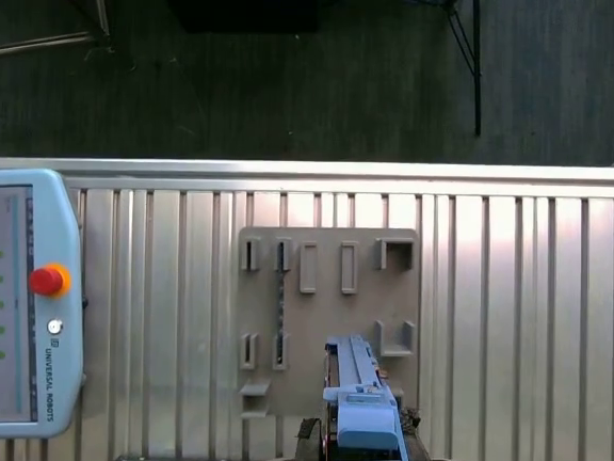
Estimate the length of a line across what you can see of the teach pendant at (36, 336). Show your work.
Real size ≈ 29.0 cm
Opposite edges: (36, 169), (36, 436)
Size in pixels = 436 - 169 = 267 px
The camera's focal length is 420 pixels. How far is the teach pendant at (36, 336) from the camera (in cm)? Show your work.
Distance from the camera = focal length · real size / size in pixels = 420 · 29.0 / 267 = 45.6 cm
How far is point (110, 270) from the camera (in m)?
0.492
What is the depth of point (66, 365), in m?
0.451
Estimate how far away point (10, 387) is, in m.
0.460
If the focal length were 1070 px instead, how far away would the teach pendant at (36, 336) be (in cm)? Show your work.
Distance from the camera = focal length · real size / size in pixels = 1070 · 29.0 / 267 = 116.2 cm
